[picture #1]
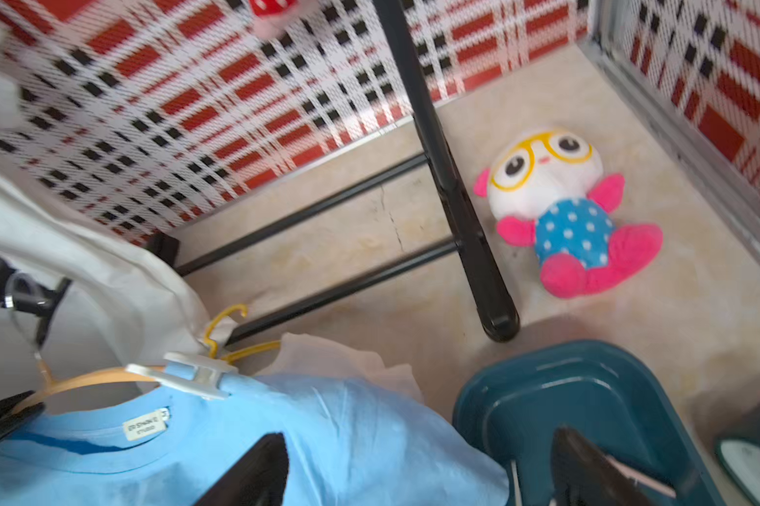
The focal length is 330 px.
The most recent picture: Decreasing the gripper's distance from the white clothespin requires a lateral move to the left.
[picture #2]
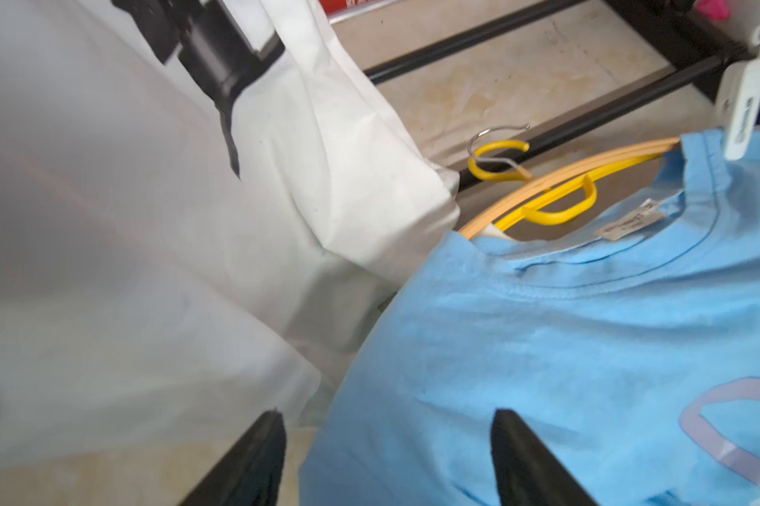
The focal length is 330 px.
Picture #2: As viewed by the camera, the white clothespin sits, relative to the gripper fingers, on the right.
